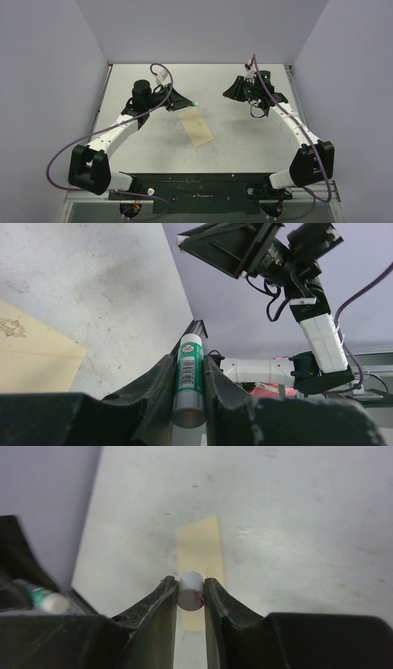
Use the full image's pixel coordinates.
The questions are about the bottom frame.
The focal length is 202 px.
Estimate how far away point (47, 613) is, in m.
0.192
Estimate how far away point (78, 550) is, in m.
0.763
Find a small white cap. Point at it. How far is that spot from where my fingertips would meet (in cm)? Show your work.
Where the fingertips would meet: at (190, 582), depth ≈ 14.9 cm
Small white cap: at (191, 591), depth ≈ 13.1 cm
Ahead = object depth - fingertip depth = 13.1 - 14.9 = -1.8 cm
Right of the fingertips ≈ 0.1 cm
Down from the fingertips ≈ 0.4 cm
Straight-line distance = sqrt(ahead^2 + right^2 + down^2) = sqrt((-1.8)^2 + 0.1^2 + 0.4^2) = 1.8 cm
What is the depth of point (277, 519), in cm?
32.6
